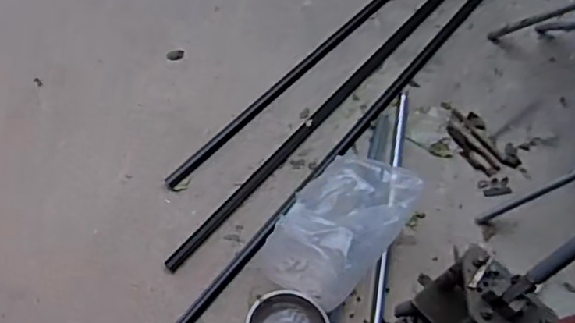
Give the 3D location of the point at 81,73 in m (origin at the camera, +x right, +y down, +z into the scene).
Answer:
(-0.634, -0.278, 1.678)

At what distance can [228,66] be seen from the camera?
5.843 feet

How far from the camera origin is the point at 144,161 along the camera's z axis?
5.252 feet

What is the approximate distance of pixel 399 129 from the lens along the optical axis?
173.2cm

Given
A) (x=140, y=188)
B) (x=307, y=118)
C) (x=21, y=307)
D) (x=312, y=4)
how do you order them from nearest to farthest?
(x=21, y=307) < (x=140, y=188) < (x=307, y=118) < (x=312, y=4)

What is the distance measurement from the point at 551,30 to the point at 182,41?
1.07 meters

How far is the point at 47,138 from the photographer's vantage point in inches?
61.68

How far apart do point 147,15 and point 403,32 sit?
0.79 metres

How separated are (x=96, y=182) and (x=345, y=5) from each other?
93.9 centimetres

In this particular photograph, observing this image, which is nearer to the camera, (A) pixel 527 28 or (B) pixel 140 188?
(B) pixel 140 188

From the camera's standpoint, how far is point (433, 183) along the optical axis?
169.7cm

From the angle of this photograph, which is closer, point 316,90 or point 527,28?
point 316,90

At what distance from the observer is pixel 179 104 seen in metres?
1.69

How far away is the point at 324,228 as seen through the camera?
134.8 cm

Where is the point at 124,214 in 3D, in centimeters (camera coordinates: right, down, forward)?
(-44.7, 14.7, 150.4)

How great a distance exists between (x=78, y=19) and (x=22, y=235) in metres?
0.79

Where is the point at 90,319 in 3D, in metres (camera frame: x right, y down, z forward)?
(-0.509, 0.415, 1.382)

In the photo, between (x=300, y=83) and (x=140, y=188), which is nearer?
(x=140, y=188)

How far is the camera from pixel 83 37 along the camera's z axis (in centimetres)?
173.9

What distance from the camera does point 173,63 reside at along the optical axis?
5.796 ft

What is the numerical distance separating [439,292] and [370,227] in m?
0.25

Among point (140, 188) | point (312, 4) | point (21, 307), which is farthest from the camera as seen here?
point (312, 4)

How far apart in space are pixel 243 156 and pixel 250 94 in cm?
19.9
